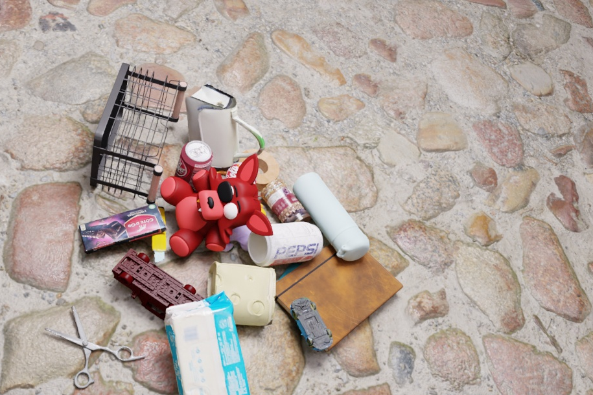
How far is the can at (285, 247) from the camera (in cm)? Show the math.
Opposite edges: (247, 249), (323, 239)
Actual span ≈ 14.8 cm
Span in the image = sqrt((323 - 247)^2 + (249 - 239)^2) = 77 px
Focal length ≈ 590 px
Depth = focal length * actual span / span in the image = 590 * 14.8 / 77 = 113.4 cm
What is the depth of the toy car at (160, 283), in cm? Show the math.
Opposite edges: (127, 251), (199, 300)
Actual span ≈ 15.5 cm
Span in the image = sqrt((199 - 127)^2 + (300 - 251)^2) = 87 px
Depth = focal length * actual span / span in the image = 590 * 15.5 / 87 = 105.1 cm
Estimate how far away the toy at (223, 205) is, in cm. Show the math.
Opposite edges: (170, 247), (269, 221)
Actual span ≈ 19.1 cm
Span in the image = sqrt((269 - 170)^2 + (247 - 221)^2) = 102 px
Depth = focal length * actual span / span in the image = 590 * 19.1 / 102 = 110.5 cm
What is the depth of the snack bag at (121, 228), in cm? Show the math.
Opposite edges: (81, 239), (162, 216)
Actual span ≈ 15.5 cm
Span in the image = sqrt((162 - 81)^2 + (239 - 216)^2) = 84 px
Depth = focal length * actual span / span in the image = 590 * 15.5 / 84 = 108.9 cm
